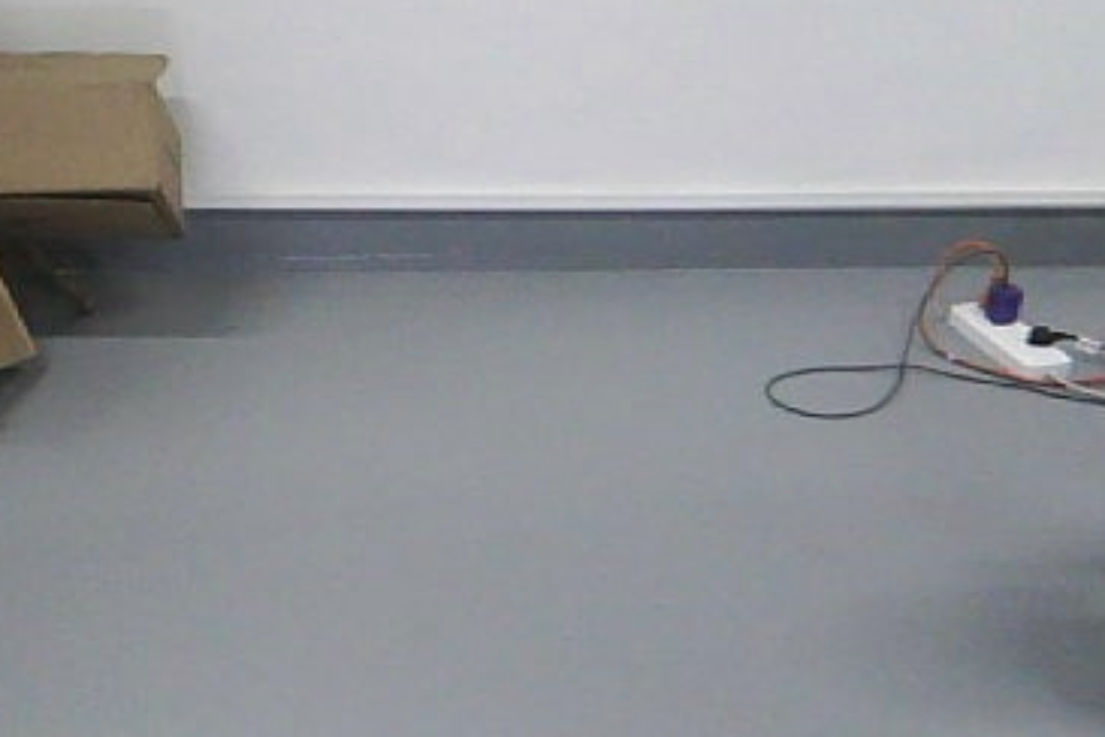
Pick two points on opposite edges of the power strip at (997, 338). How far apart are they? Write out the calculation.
Physical span ≈ 20.3 cm
Edge pixels: (950, 318), (1069, 369)
Apparent span = sqrt((1069 - 950)^2 + (369 - 318)^2) = 129 px
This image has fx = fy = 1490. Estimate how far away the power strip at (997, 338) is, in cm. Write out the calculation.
Depth = focal length * physical span / apparent span = 1490 * 20.3 / 129 = 234.5 cm
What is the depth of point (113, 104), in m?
2.056
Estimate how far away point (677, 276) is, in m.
2.492
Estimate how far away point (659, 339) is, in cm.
229.5
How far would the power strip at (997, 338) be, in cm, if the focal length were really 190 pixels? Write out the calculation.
Depth = focal length * physical span / apparent span = 190 * 20.3 / 129 = 29.9 cm
